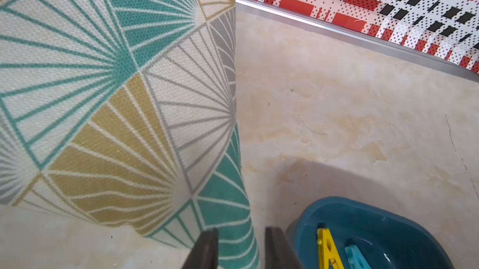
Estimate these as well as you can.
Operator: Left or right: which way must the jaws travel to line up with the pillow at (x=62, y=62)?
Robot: left
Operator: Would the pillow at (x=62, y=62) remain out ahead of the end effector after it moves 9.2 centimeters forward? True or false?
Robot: false
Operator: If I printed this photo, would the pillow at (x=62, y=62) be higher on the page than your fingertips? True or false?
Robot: true
